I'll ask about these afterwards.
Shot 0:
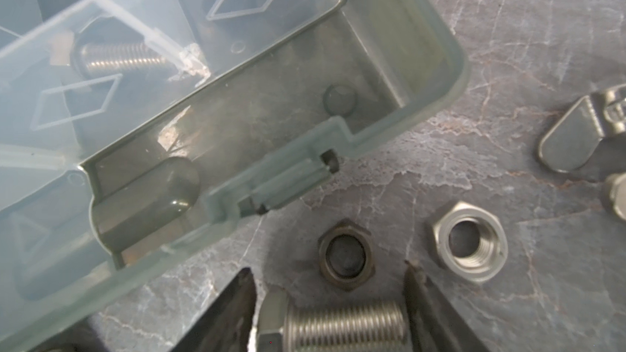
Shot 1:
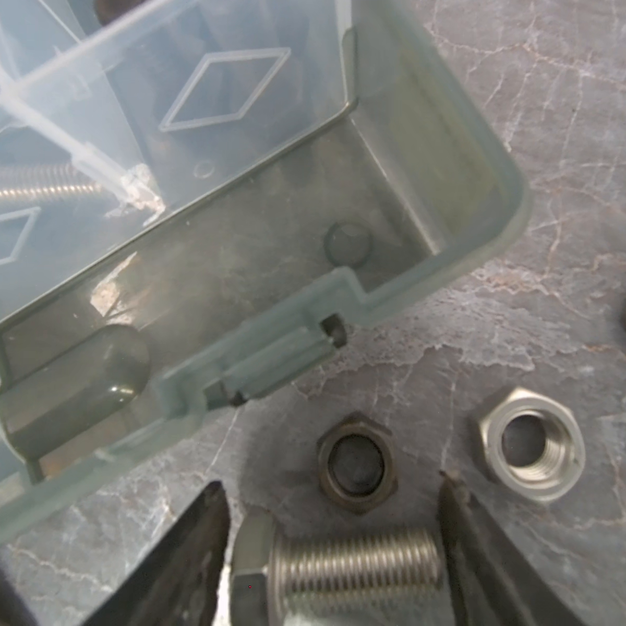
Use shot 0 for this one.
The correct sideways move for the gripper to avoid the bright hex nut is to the left.
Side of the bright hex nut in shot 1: right.
